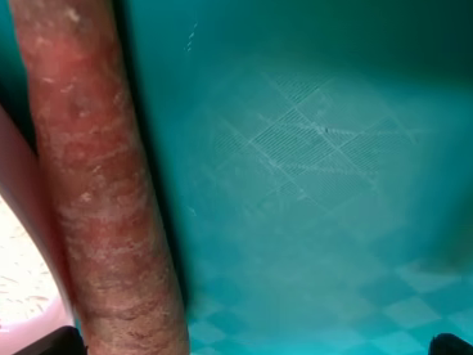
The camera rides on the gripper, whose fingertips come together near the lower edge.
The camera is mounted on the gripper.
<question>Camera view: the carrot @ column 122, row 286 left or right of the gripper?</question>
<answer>left</answer>
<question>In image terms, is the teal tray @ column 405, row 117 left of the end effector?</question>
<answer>no</answer>
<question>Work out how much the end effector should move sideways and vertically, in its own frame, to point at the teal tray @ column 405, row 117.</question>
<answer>right: 2.8 centimetres; up: 5.2 centimetres</answer>
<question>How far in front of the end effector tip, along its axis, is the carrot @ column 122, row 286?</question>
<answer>0.6 centimetres</answer>
